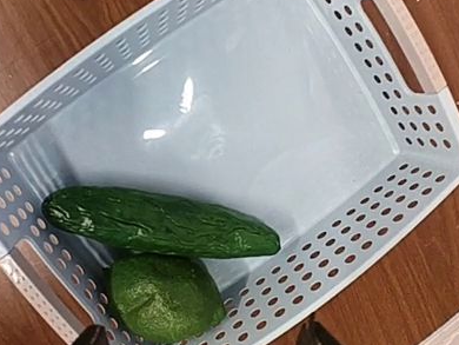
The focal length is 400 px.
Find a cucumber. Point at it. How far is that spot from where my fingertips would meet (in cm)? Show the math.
Where the fingertips would meet: pixel (203, 344), depth ~ 9.2 cm
Cucumber: pixel (126, 218), depth ~ 25.8 cm
Forward = object depth - fingertip depth = 25.8 - 9.2 = 16.6 cm
Right of the fingertips ~ -4.8 cm
Down from the fingertips ~ 0.4 cm
Total distance = sqrt(forward**2 + right**2 + down**2) = sqrt(16.6**2 + (-4.8)**2 + 0.4**2) = 17.3 cm
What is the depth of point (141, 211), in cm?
26.3
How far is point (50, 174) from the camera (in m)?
0.286
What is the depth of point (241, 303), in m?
0.274
